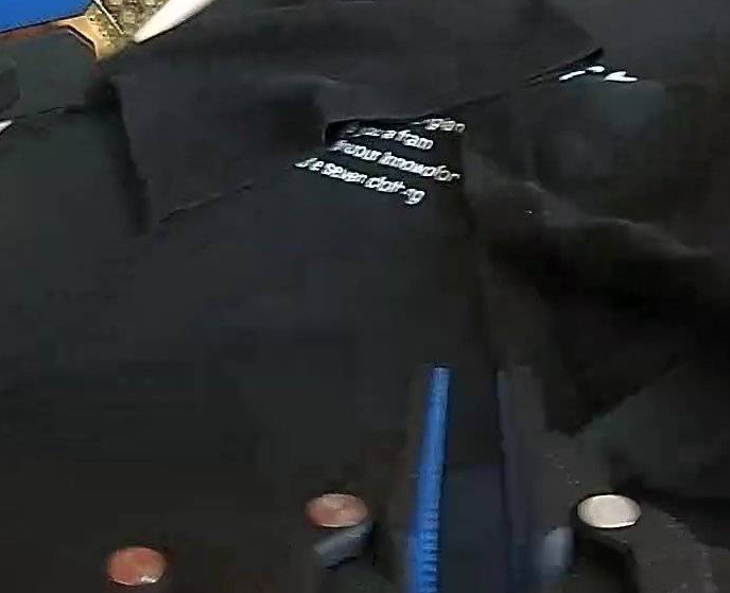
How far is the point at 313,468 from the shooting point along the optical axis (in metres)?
0.174

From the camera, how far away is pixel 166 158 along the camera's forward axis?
0.893 ft

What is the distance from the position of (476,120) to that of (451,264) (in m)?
0.061

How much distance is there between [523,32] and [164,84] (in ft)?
0.555

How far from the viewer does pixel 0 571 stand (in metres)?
0.184

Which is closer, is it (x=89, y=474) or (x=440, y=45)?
(x=89, y=474)

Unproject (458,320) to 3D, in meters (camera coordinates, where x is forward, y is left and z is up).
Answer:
(0.187, -0.026, -0.007)

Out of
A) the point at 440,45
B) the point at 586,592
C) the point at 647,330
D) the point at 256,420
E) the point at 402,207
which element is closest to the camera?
the point at 586,592

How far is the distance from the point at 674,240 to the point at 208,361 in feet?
0.461

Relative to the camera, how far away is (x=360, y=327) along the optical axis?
0.645ft

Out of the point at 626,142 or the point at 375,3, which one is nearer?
the point at 626,142

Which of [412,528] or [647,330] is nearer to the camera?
[412,528]

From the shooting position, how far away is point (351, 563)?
3.11 inches

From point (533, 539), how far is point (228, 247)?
17.3 cm

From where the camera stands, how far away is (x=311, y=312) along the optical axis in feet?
0.672

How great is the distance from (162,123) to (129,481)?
166 mm

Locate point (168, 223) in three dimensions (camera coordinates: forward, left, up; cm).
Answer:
(24.9, 7.6, 2.7)

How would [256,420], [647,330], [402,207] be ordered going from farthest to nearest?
1. [402,207]
2. [256,420]
3. [647,330]

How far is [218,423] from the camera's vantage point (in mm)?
191

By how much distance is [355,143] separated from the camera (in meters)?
0.241

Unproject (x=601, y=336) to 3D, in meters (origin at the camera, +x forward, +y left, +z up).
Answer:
(0.165, -0.061, -0.011)

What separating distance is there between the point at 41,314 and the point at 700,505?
233 millimetres

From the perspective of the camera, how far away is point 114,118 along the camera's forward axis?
30.8cm
